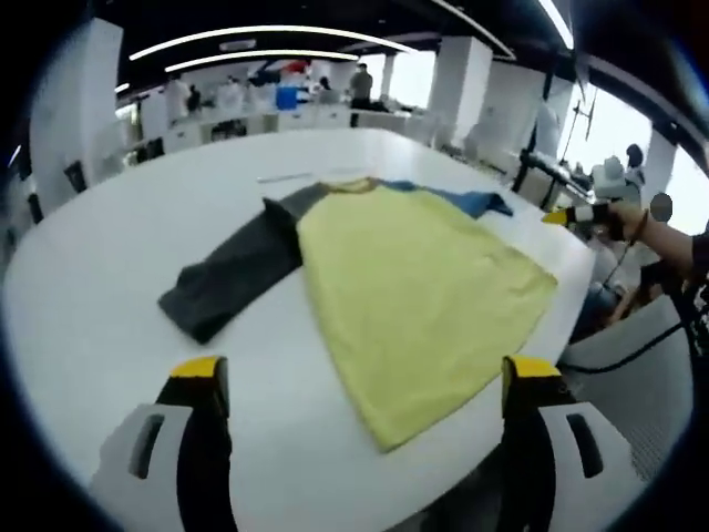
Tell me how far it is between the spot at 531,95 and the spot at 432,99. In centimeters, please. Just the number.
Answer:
213.2
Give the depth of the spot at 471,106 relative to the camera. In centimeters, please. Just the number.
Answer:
343.8
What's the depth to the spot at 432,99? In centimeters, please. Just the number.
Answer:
384.0
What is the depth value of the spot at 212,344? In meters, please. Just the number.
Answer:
0.181
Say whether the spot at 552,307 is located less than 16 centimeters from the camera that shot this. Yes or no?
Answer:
no
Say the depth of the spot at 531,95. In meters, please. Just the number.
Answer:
2.834
